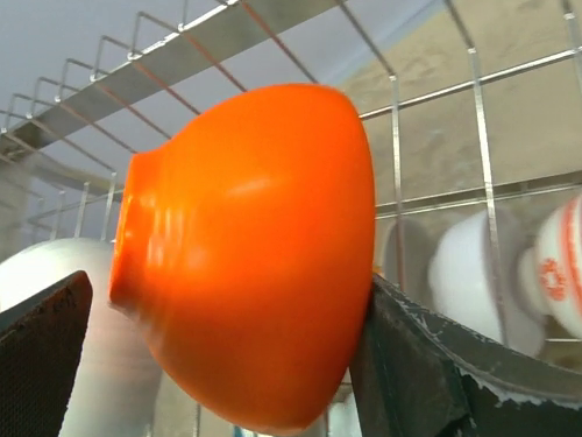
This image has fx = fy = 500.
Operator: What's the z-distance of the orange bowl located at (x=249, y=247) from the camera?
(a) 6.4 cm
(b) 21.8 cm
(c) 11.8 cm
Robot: (c)
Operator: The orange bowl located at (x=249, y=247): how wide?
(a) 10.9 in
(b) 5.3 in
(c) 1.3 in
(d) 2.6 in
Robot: (d)
